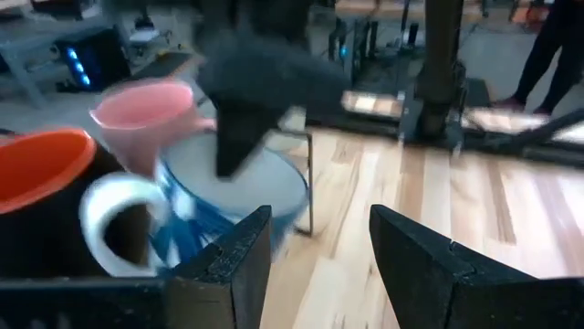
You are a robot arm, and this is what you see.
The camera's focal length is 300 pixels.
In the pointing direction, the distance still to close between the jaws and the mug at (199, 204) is 30 mm.
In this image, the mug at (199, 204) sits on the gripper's left.
